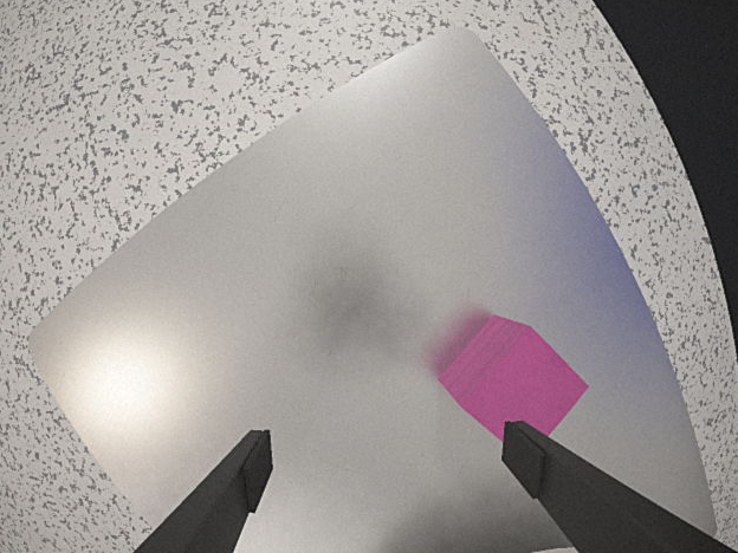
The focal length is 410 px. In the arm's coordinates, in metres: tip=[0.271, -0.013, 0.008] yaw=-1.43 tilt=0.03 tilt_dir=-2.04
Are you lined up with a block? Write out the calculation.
Block: at (512, 378)
Spot straight below the gripper: (370, 374)
Gap right in the image ≈ 0.056 m
Gap up in the image ≈ 0.006 m
Image right, in the arm's axes = (cos(yaw), sin(yaw)) = (cos(-1.43), sin(-1.43)) = (0.140, -0.990)
Image up, in the arm's axes = (-sin(yaw), cos(yaw)) = (0.990, 0.140)
Move = gap right · image right + gap up · image up = 0.056 · (0.140, -0.990) + 0.006 · (0.990, 0.140) = (0.014, -0.055) m
Goal = tip + move = (0.271, -0.013) + (0.014, -0.055) = (0.285, -0.068) m
Length of the move = √(0.014² + (-0.055)²) = 0.057 m
Lined up (within 0.02 m)? 0.057 ≥ 0.02, so no
